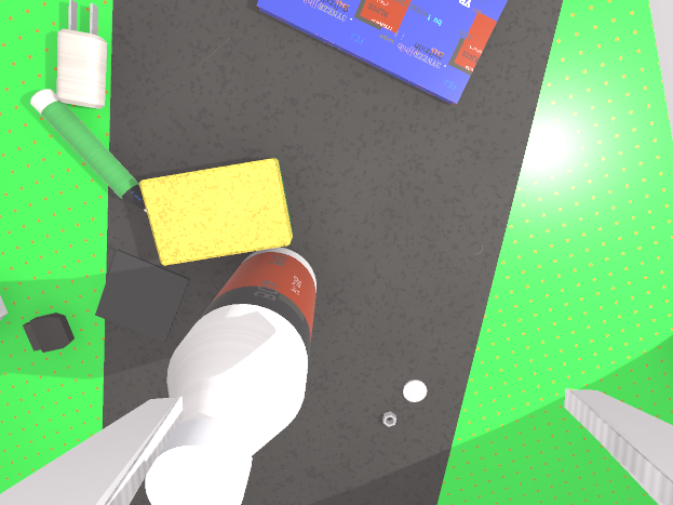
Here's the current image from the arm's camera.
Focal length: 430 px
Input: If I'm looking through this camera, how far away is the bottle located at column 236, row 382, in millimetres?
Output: 156 mm.
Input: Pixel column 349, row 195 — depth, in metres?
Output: 0.30 m.
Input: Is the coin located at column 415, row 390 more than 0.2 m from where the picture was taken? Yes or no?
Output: Yes.
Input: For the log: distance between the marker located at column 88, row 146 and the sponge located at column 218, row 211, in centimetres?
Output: 9 cm.
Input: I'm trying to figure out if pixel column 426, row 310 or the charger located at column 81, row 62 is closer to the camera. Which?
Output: The charger located at column 81, row 62.
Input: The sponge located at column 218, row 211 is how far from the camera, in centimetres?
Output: 27 cm.
